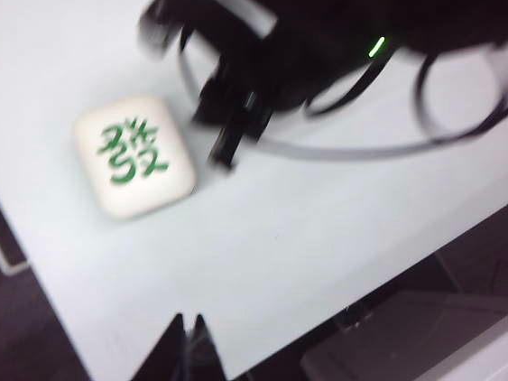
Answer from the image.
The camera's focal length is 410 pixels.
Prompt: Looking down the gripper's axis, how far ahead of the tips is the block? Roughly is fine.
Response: Still 0.23 m.

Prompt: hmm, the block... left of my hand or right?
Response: Hmm, left.

